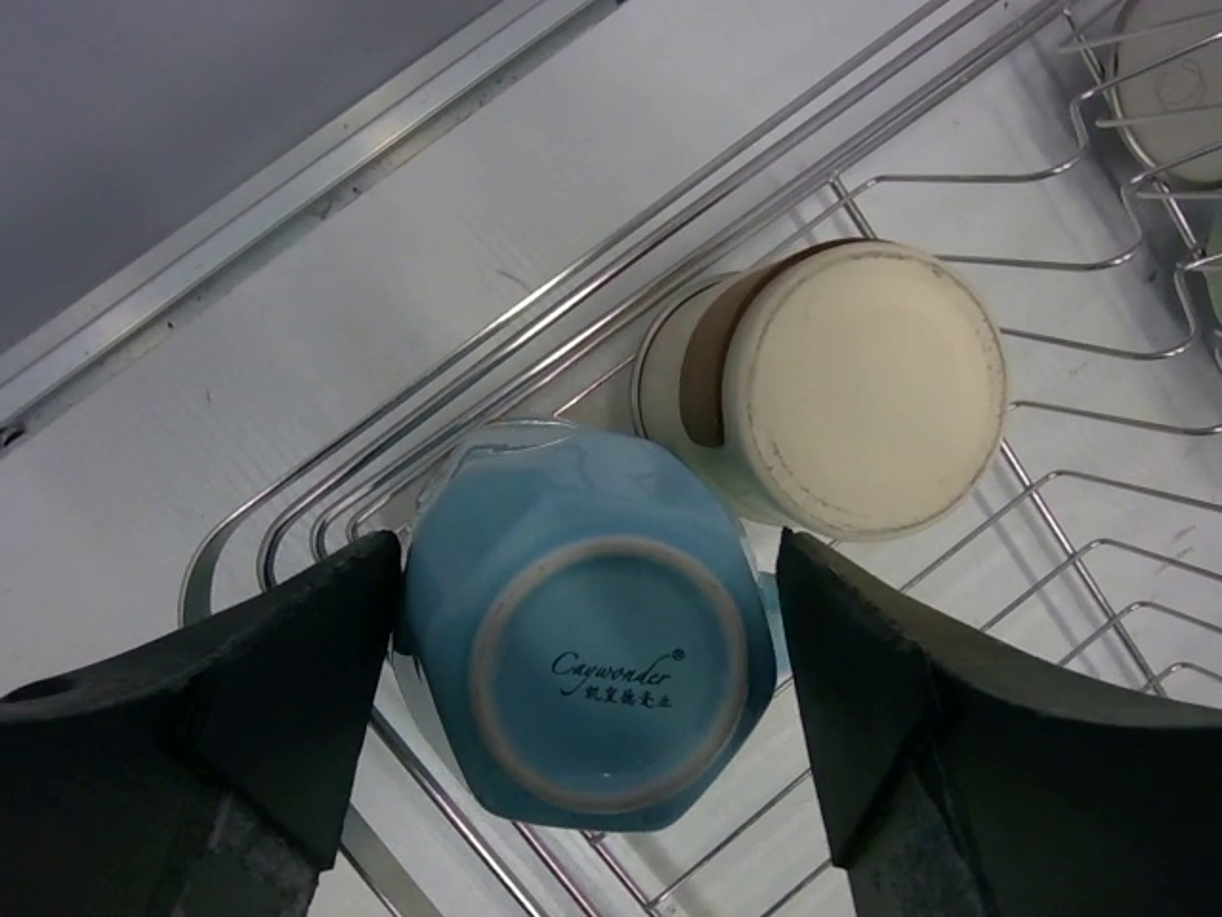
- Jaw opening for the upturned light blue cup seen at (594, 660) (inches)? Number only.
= 2.4
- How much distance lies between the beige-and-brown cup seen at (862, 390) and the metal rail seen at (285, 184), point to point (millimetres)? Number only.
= 201
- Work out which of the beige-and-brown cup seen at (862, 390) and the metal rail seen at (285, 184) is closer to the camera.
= beige-and-brown cup
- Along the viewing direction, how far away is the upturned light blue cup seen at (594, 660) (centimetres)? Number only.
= 12.1
